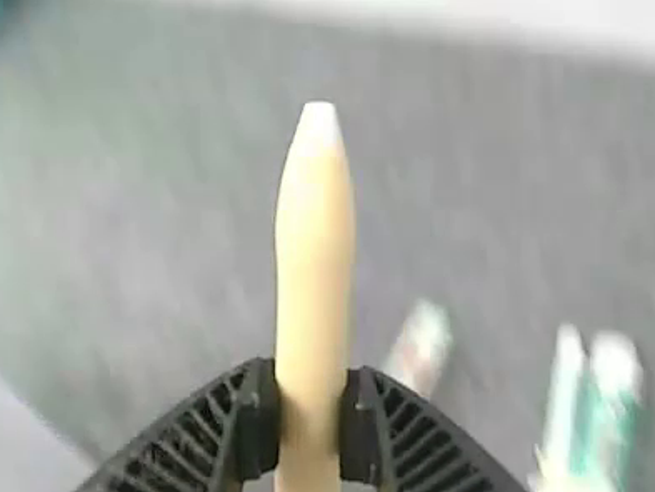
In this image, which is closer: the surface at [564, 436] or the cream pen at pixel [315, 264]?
the cream pen at pixel [315, 264]
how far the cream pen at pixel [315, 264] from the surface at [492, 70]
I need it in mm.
435 millimeters
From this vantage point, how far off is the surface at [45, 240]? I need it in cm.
49.5 centimeters
